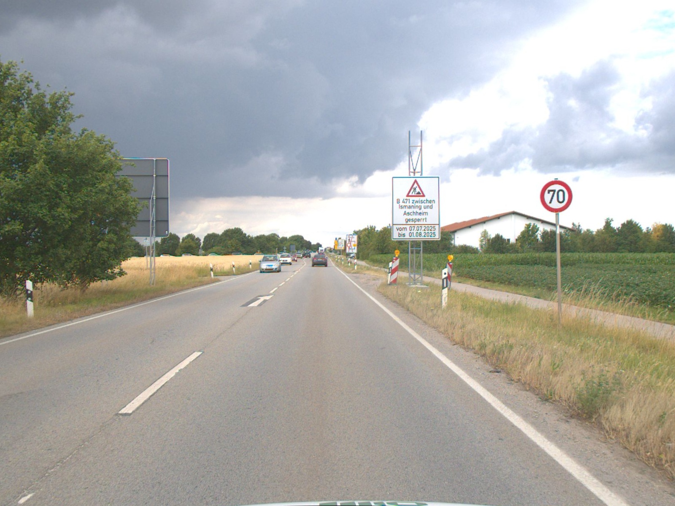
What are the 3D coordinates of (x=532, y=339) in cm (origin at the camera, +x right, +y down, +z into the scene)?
(285, 120, 995)

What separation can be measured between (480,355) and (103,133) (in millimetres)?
14404

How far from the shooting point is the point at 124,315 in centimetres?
1748

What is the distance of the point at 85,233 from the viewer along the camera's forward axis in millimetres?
22089

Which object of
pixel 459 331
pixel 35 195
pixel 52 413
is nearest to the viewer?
pixel 52 413

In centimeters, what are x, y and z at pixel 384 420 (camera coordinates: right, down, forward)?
(42, 145, 618)

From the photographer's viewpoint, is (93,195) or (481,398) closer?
(481,398)

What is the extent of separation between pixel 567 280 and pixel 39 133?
20.0 meters

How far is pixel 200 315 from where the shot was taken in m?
16.6

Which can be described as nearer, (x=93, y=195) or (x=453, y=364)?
(x=453, y=364)

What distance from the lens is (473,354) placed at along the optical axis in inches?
401

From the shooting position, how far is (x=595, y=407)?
613 cm

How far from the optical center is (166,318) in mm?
15976

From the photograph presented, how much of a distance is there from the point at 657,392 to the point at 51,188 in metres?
17.5

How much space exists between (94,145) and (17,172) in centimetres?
243

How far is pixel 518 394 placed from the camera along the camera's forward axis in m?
7.38

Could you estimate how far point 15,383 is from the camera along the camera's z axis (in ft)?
26.6

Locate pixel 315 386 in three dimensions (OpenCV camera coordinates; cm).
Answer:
(-25, 144, 775)

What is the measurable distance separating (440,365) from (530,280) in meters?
23.6

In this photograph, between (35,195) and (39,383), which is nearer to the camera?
(39,383)

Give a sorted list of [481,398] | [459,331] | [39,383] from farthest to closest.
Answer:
[459,331], [39,383], [481,398]

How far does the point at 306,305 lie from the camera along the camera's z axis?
63.0 ft

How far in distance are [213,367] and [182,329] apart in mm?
4929
